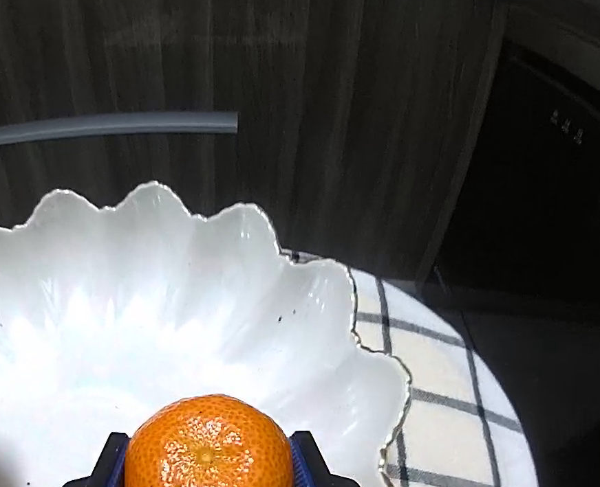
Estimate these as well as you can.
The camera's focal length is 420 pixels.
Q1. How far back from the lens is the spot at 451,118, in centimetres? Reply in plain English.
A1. The spot at 451,118 sits 69.1 centimetres from the camera.

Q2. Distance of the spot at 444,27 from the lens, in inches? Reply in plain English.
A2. The estimated depth of the spot at 444,27 from the camera is 23.3 inches.

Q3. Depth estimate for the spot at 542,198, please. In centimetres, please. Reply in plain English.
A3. The z-distance from the camera to the spot at 542,198 is 52.1 centimetres.

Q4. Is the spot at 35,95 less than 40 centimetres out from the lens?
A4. Nope.

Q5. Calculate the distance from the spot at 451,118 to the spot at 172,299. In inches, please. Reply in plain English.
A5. The segment joining the spot at 451,118 and the spot at 172,299 has a length of 24.5 inches.

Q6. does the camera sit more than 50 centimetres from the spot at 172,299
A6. Nope.

